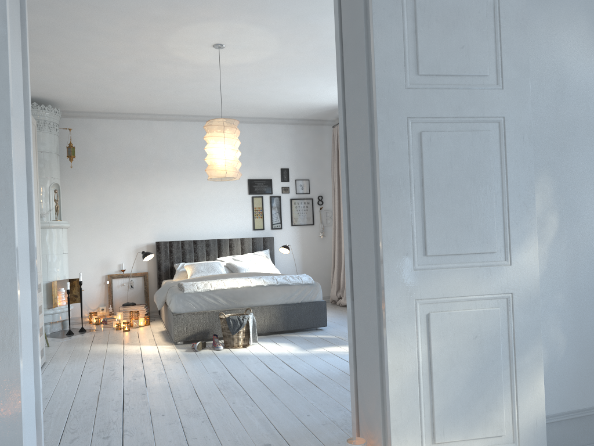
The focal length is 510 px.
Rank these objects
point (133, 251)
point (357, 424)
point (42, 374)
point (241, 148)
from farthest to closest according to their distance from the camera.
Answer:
1. point (241, 148)
2. point (133, 251)
3. point (42, 374)
4. point (357, 424)

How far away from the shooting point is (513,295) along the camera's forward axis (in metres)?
2.09

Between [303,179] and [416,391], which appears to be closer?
[416,391]

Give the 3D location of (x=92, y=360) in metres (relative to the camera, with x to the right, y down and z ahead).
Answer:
(-1.84, 1.15, 4.64)

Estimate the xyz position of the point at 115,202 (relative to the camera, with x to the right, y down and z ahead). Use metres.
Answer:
(-2.48, -0.40, 7.04)

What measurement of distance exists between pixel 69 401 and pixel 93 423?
55 centimetres

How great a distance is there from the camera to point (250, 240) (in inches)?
294

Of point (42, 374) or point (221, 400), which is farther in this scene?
point (42, 374)

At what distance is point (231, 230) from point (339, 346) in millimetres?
3265

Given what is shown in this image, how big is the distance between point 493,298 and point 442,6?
119 cm

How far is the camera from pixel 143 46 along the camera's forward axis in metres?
4.66

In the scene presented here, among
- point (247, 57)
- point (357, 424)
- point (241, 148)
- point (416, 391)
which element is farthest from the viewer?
point (241, 148)

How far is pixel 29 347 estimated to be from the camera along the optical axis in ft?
5.94

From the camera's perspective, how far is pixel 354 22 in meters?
2.17

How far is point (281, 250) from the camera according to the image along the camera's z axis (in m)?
7.24

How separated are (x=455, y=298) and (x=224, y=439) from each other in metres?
1.44

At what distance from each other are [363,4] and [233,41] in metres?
2.81

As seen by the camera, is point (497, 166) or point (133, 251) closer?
point (497, 166)

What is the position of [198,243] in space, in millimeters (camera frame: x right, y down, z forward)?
(-1381, 148, 7227)

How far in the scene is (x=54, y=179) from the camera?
6279mm

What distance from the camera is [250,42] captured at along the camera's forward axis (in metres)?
4.68

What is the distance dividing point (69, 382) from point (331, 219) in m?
4.89

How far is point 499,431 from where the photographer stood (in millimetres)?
2073
